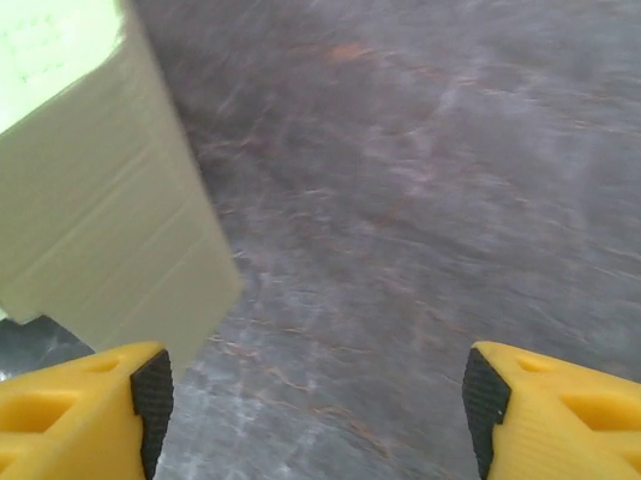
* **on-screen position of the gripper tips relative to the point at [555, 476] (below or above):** Above.
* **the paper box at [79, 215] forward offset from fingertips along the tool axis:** 0.7 in.
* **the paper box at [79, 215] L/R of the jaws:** Left.
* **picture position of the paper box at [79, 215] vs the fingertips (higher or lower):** Higher.
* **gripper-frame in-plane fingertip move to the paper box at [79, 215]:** Left 2.0 in, up 0.9 in.
